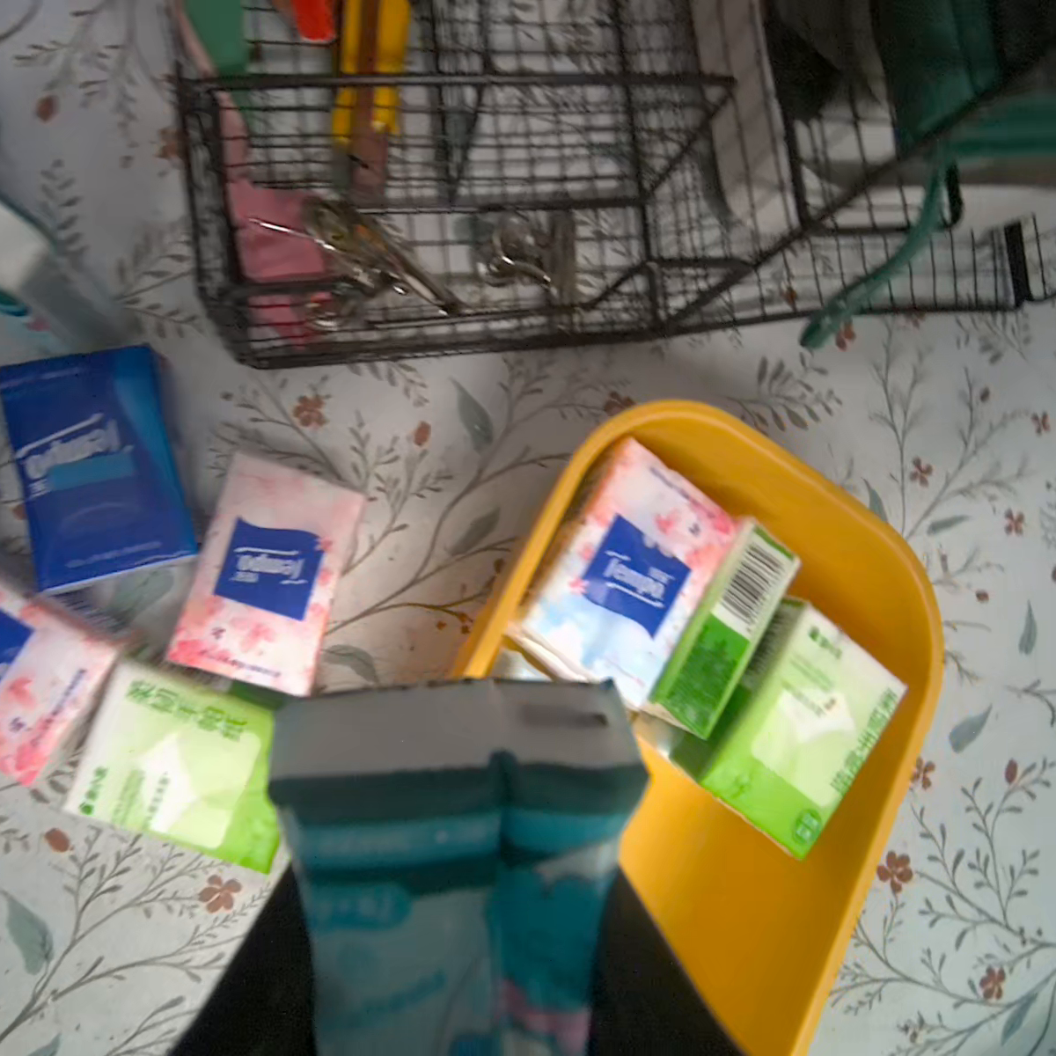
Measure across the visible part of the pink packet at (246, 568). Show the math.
Actual size ≈ 4.8 cm
Endpoints: (200, 555), (332, 594)
Size in the image = √((332 − 200)² + (594 − 555)²) = 138 px
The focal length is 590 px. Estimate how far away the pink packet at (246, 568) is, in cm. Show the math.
Distance from the camera = focal length × actual size / size in the image = 590 × 4.8 / 138 = 20.5 cm
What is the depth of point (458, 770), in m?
0.062
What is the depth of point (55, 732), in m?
0.196
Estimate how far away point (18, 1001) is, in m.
0.215
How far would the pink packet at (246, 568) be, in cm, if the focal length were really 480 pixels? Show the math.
Distance from the camera = focal length × actual size / size in the image = 480 × 4.8 / 138 = 16.7 cm
